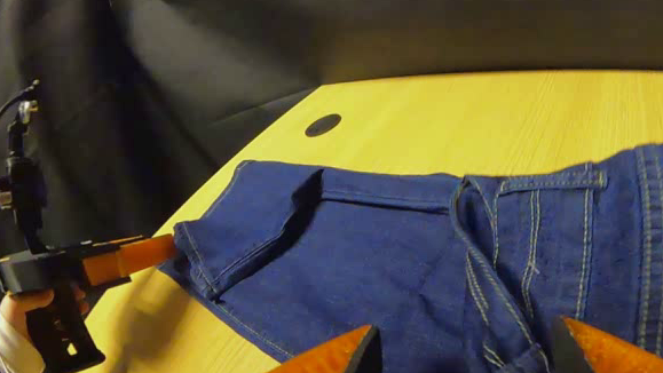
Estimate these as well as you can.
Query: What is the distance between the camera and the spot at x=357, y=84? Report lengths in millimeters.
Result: ~600 millimeters
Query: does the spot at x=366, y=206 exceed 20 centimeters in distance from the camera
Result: yes
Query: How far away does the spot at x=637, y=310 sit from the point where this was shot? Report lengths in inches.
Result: ~4.2 inches
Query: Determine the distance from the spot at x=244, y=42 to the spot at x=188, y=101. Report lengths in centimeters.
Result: ~18.6 centimeters
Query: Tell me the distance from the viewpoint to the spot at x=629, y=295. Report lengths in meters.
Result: ~0.113 meters
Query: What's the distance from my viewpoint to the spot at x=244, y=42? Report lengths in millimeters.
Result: ~562 millimeters
